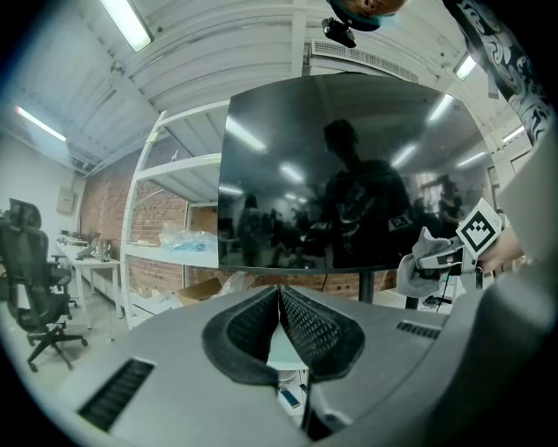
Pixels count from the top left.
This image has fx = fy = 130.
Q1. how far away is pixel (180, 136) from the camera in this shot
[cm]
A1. It's 80.4 cm away.

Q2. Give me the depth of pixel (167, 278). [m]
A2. Roughly 1.092 m.

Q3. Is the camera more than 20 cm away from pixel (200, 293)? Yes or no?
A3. Yes

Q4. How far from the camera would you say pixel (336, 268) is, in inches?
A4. 12.3 in.

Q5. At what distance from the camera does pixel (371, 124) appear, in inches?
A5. I'd estimate 12.2 in.

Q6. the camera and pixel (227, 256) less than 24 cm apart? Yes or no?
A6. No

